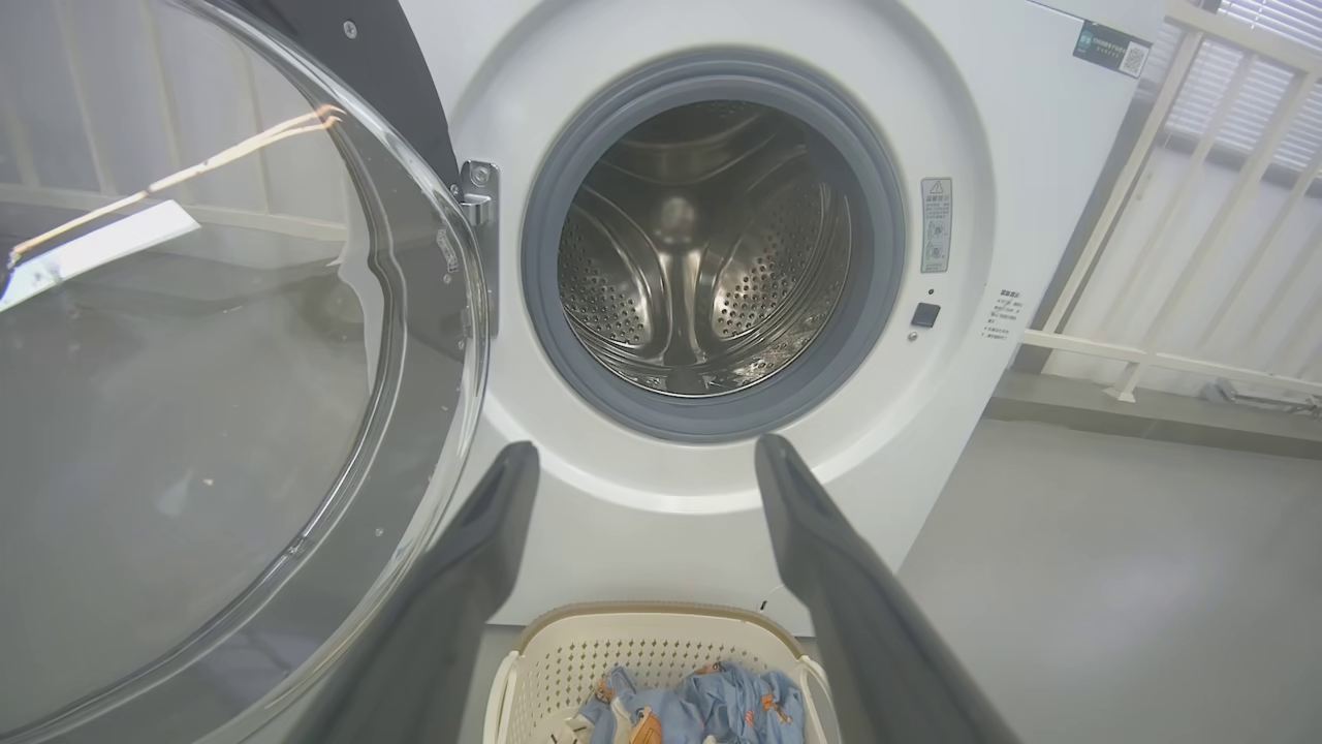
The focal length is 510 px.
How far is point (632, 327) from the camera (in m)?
0.818
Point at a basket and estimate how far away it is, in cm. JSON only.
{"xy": [654, 639], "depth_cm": 54.2}
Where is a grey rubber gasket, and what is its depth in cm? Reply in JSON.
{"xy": [704, 75], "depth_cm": 37.3}
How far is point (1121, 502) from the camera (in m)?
1.162
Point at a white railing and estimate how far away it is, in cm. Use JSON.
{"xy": [1186, 306], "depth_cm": 143.2}
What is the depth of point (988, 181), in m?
0.409
